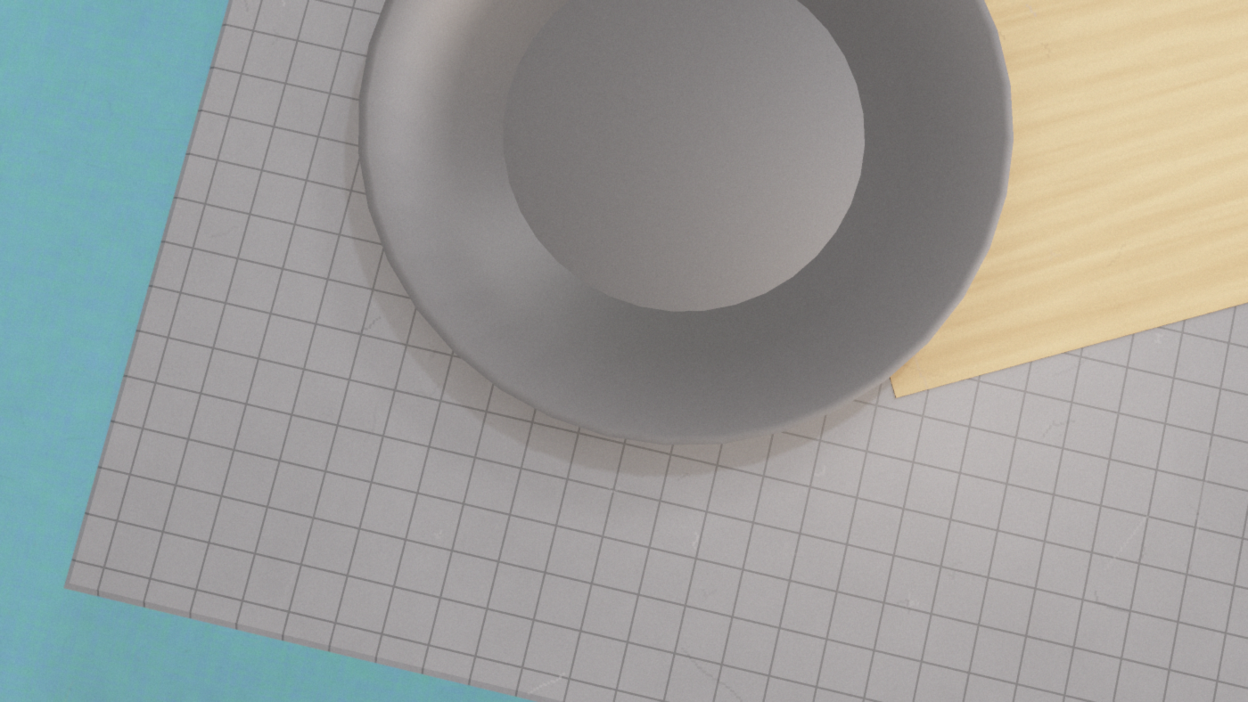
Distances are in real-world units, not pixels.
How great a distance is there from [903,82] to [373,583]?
0.222 m

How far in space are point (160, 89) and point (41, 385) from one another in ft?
0.862

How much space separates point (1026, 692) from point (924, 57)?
19.4cm

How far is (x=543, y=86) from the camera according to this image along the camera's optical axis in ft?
1.667

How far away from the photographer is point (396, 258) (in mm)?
484

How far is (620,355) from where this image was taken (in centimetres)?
48.8

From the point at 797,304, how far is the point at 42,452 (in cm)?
97.9

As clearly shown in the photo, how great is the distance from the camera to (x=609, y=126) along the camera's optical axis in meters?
0.506

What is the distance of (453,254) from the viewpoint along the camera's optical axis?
0.490 metres

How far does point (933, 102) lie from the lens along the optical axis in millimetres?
498

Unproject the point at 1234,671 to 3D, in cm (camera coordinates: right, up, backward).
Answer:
(18.1, -9.5, -48.6)

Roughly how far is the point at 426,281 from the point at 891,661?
0.179 meters

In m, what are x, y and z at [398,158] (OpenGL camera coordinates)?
(-0.068, 0.058, -0.492)

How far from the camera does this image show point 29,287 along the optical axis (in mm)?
1337

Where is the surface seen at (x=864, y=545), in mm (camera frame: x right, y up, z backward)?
(72, -59, -492)

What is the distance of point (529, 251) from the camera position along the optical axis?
498mm

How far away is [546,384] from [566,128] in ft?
0.272

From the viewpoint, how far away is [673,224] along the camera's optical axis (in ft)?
1.644
